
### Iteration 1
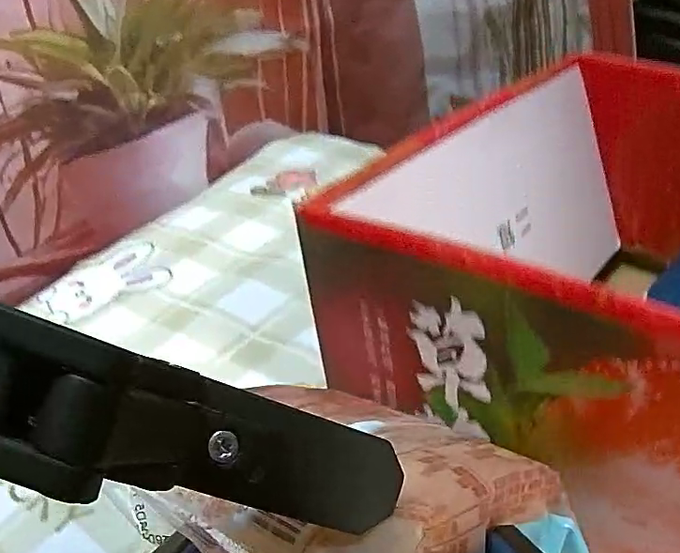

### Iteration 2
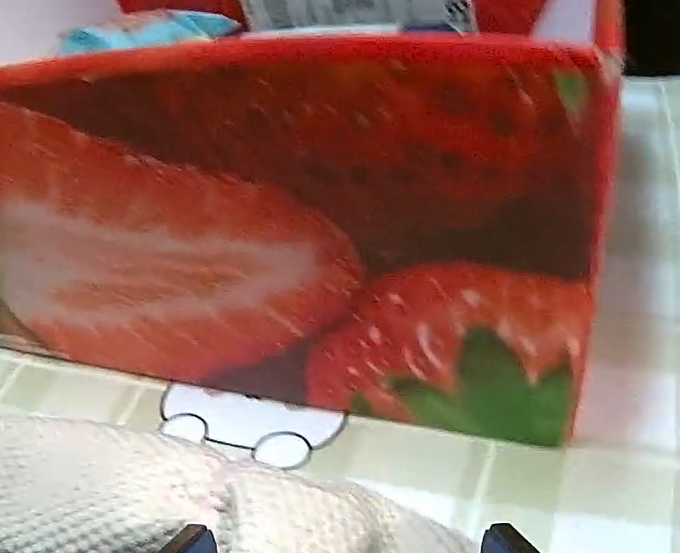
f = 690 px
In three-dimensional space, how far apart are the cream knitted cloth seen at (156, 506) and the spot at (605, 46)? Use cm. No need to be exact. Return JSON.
{"answer_cm": 13}
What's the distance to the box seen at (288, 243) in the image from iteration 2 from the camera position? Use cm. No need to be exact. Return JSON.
{"answer_cm": 19}
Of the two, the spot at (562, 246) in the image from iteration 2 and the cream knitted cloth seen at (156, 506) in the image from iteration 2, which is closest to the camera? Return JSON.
{"answer": "cream knitted cloth seen at (156, 506) in the image from iteration 2"}
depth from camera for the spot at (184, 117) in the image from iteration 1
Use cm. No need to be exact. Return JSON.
{"answer_cm": 61}
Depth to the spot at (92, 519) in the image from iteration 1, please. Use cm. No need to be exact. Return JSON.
{"answer_cm": 29}
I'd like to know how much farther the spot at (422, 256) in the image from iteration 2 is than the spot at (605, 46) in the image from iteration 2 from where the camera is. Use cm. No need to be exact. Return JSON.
{"answer_cm": 4}
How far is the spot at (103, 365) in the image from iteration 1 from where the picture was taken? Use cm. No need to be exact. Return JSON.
{"answer_cm": 8}
